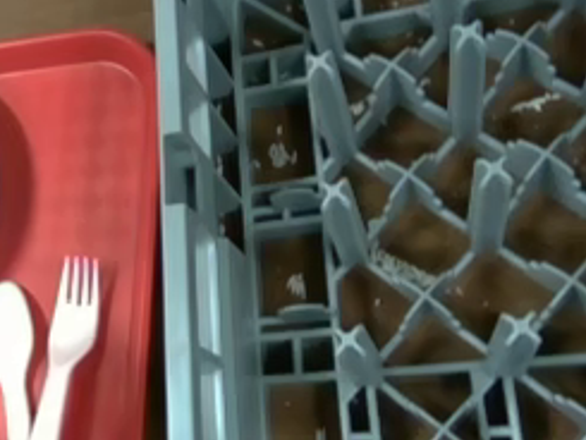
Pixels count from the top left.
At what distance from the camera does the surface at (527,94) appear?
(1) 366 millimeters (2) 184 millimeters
1
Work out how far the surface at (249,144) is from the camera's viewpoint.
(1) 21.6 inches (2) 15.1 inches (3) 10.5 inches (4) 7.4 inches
2
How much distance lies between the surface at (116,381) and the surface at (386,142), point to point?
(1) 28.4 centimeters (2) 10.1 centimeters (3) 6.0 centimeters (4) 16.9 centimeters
4
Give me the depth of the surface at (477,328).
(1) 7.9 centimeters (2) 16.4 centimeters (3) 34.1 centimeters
3
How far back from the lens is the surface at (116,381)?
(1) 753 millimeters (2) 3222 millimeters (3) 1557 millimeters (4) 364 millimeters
4
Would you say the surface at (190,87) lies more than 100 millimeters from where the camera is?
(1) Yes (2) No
1
